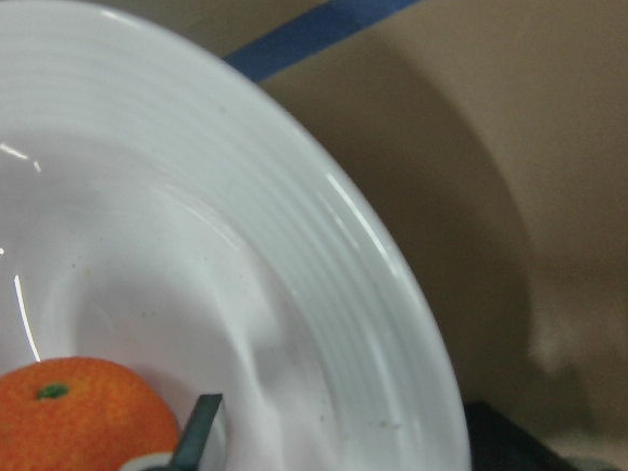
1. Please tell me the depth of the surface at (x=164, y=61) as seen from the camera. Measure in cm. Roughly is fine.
It's about 10 centimetres away.
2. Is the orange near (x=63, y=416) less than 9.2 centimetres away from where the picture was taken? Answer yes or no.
No
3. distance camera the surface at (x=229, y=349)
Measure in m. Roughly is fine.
The depth is 0.16 metres.
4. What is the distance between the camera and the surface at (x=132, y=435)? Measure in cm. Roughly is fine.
It's roughly 14 centimetres from the lens.
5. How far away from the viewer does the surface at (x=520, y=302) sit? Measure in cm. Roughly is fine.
The camera is 12 centimetres from the surface at (x=520, y=302).
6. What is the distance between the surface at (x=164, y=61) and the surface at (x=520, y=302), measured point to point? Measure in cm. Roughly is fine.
I'd say 10 centimetres.
